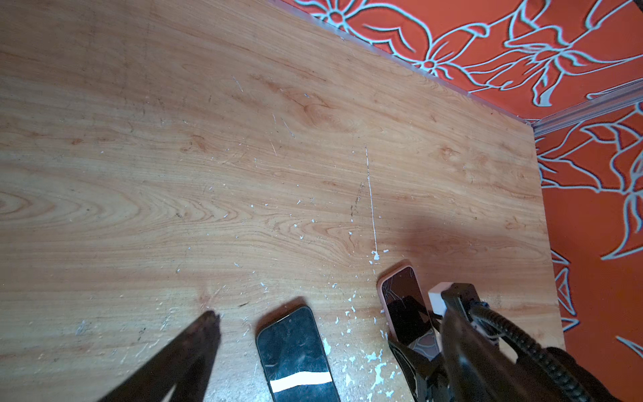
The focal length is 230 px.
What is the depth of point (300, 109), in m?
0.35
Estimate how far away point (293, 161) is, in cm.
33.4
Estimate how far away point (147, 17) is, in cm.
28.6
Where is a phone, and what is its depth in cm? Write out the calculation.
Location: (289, 342)
Endpoints: (264, 372), (325, 352)
Span in the image = sqrt((325 - 264)**2 + (372 - 352)**2) = 64 px
Real span ~ 7.6 cm
Depth = focal length * real span / span in the image = 230 * 7.6 / 64 = 27.3 cm
